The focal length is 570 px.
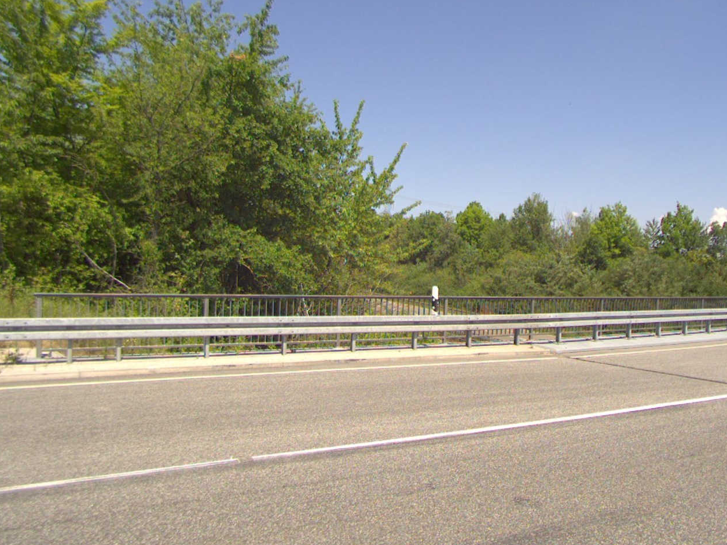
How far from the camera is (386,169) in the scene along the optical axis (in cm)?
1939

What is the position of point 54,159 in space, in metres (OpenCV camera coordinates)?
(-7.60, -2.66, 14.52)

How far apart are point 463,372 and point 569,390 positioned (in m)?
1.75

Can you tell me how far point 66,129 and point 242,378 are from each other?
11537 mm

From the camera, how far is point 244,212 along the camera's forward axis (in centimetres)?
1666

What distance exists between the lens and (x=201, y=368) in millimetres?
8793

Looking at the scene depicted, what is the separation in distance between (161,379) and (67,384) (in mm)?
1141

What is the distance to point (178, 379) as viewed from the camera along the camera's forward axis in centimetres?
816

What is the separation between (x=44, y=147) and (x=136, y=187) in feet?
8.41

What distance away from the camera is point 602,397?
738 cm

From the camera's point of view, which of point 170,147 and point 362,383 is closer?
point 362,383

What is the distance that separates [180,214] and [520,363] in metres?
9.80

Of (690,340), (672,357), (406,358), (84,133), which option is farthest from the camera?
(84,133)

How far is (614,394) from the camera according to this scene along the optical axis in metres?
7.51

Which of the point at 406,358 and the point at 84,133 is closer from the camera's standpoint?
the point at 406,358

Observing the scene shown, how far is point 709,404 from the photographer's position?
698cm

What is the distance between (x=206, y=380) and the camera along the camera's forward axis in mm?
7989

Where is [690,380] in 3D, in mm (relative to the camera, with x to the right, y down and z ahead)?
(5124, 1627, 8657)

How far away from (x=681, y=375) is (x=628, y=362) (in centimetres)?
156

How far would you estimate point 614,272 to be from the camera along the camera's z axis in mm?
71211

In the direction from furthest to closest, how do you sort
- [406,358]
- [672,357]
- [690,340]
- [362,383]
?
[690,340] > [672,357] > [406,358] > [362,383]

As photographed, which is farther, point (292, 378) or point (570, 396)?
point (292, 378)

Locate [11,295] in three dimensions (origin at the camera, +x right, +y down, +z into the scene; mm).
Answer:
(-6958, 445, 11673)
